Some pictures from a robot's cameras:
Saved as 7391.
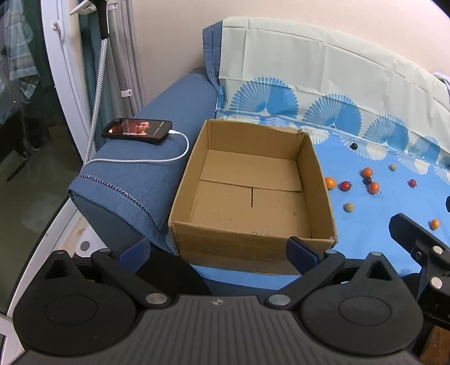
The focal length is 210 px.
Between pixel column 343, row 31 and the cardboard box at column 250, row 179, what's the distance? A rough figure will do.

I'd say 80 cm.

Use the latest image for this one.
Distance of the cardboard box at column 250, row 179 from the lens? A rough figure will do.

54 cm, roughly.

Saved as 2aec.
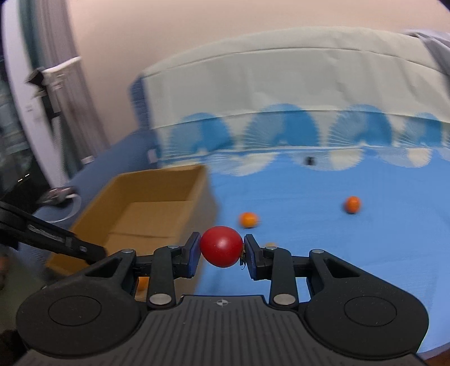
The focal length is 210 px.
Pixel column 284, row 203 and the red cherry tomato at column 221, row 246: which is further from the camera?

The farther one is pixel column 284, row 203.

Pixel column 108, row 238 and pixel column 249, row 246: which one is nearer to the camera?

Closer: pixel column 249, row 246

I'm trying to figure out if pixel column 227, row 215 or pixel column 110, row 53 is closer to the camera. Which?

Should be pixel column 227, row 215.

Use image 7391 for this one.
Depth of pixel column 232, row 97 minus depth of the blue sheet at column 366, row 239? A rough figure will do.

My estimate is 34 cm.

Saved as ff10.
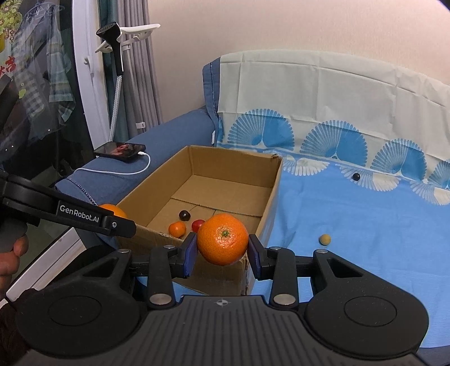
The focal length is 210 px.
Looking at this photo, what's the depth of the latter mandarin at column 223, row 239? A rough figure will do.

About 13 cm.

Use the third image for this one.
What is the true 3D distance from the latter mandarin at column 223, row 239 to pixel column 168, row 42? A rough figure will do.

Roughly 121 cm in a straight line.

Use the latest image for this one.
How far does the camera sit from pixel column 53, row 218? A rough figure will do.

Roughly 10 cm.

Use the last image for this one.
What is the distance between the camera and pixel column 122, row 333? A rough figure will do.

About 4 cm.

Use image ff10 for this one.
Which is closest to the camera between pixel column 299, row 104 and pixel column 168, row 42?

Pixel column 299, row 104 is in front.

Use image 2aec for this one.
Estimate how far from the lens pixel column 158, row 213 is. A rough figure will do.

Approximately 54 cm.

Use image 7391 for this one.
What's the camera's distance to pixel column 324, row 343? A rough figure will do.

4 cm, roughly.

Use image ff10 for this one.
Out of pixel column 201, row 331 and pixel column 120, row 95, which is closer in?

Pixel column 201, row 331 is closer to the camera.

